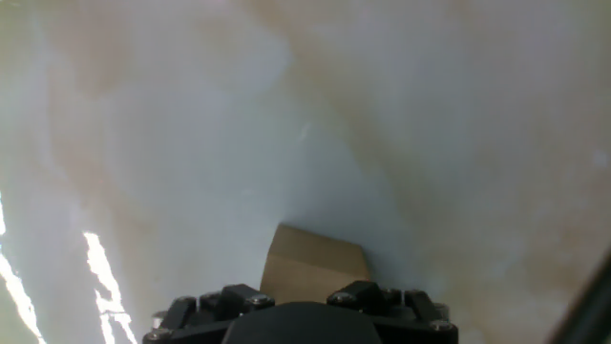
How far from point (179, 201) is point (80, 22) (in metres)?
0.130

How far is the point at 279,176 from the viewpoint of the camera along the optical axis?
0.285 metres

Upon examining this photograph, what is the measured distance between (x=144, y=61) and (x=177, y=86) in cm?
2.6

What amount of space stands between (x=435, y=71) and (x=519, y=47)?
0.054m

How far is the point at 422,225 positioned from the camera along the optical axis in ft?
0.943

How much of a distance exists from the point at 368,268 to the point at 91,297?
19.1 cm

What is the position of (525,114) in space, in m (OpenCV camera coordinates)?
(0.139, -0.035, 0.278)

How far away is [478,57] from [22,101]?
296mm

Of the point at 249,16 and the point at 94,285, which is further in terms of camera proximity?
the point at 94,285

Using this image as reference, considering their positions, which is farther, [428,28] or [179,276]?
[179,276]

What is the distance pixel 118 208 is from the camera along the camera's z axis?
0.290 meters

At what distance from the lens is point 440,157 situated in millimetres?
282

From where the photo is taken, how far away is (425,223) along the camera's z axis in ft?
0.943

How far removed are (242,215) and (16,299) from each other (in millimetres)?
169

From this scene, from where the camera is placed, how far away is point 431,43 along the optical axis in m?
0.273

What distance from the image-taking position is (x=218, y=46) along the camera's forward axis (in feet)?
0.905

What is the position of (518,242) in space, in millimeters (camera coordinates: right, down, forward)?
(140, 49, 288)

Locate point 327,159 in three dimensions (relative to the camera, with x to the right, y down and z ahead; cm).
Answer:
(1.3, -0.6, 28.3)

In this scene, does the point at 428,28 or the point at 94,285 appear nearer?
the point at 428,28

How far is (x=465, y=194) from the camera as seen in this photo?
285 mm

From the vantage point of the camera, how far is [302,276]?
21.0 centimetres
